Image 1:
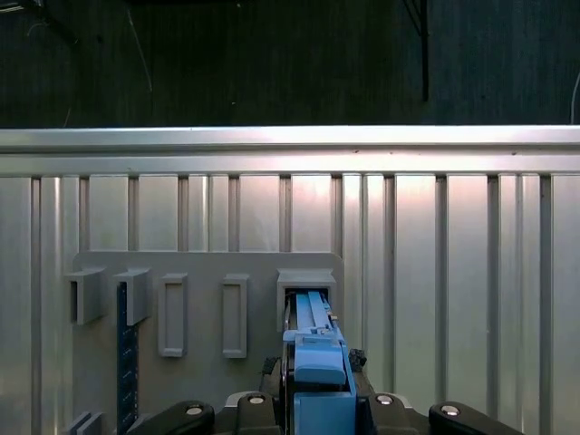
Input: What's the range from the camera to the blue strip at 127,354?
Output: 0.26 m
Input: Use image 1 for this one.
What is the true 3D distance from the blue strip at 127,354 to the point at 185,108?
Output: 0.98 m
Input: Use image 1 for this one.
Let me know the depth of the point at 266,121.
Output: 1.10 m
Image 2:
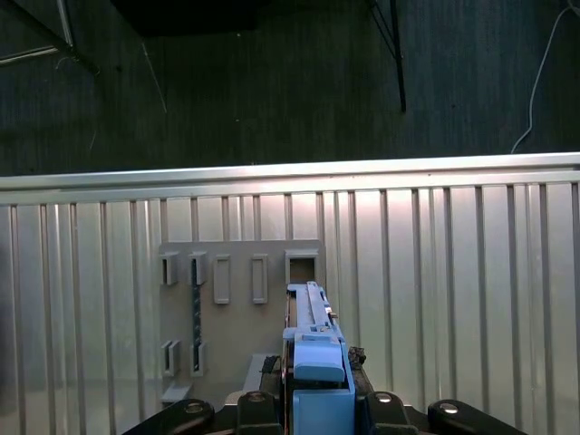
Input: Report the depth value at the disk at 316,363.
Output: 0.12 m
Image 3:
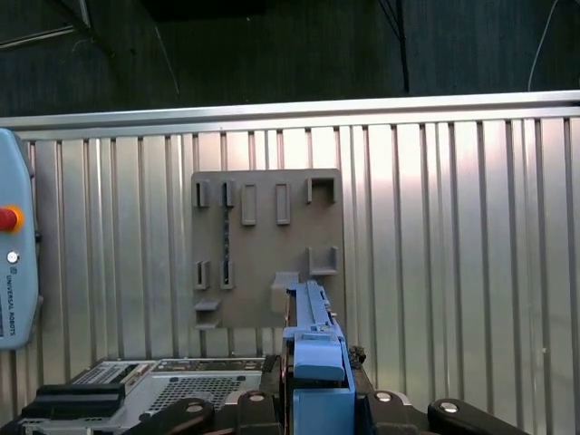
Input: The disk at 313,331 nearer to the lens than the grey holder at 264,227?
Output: Yes
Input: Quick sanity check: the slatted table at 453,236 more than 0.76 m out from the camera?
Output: No
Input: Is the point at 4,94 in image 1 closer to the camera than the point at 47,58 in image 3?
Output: Yes
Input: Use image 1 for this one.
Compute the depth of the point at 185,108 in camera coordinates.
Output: 1.11 m
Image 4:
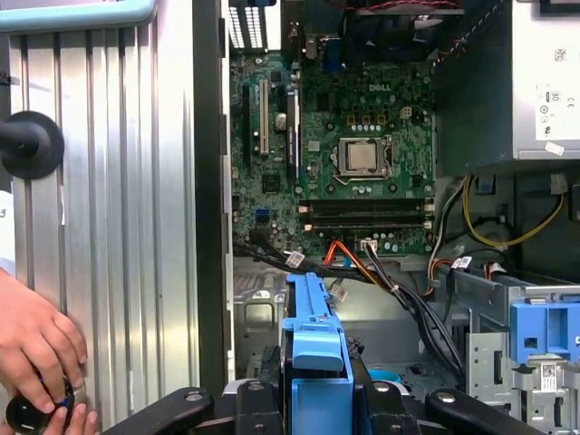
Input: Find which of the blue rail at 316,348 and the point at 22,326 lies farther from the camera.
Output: The point at 22,326
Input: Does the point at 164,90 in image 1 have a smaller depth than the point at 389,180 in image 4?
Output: No
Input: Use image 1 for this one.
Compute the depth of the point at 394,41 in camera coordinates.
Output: 1.09 m
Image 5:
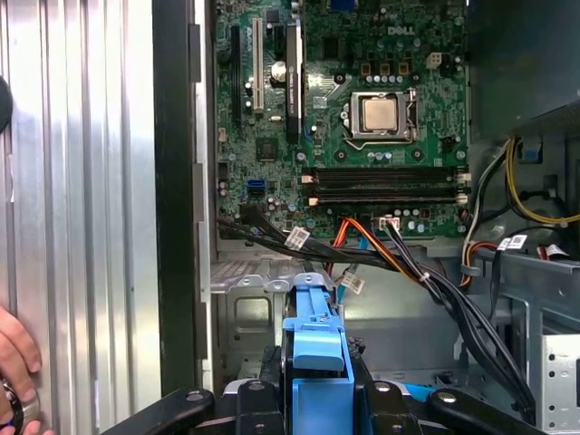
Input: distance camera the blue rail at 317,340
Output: 0.12 m
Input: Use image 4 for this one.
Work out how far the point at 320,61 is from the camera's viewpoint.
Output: 0.42 m
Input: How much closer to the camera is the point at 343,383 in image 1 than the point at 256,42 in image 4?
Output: 0.28 m
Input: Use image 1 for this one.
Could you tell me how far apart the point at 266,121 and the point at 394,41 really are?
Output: 0.46 m
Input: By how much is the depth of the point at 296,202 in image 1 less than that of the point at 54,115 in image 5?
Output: 0.08 m
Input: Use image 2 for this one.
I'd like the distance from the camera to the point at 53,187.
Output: 0.46 m
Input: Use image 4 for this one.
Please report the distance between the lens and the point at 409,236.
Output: 0.43 m
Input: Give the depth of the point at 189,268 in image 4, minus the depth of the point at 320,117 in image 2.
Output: -0.82 m
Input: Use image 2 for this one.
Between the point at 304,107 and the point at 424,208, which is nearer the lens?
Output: The point at 424,208
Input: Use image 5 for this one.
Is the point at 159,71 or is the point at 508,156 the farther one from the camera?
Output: The point at 508,156
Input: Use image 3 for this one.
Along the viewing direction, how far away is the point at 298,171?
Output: 0.49 m
